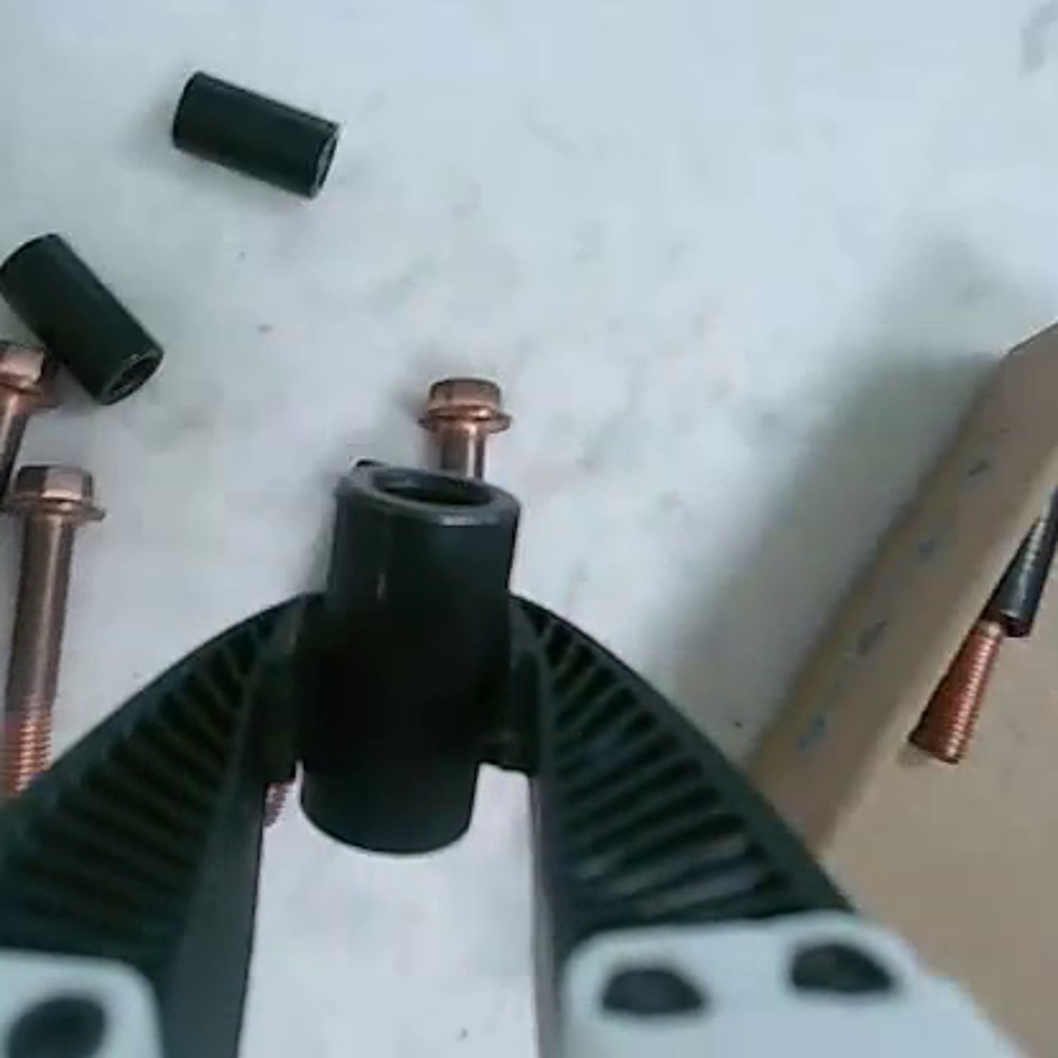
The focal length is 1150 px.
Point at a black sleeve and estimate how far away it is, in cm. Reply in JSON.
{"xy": [411, 664], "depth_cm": 11.8}
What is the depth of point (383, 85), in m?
0.272
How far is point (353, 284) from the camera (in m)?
0.261
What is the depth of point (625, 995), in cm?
7.5
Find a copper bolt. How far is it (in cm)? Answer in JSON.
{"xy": [467, 429], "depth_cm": 24.7}
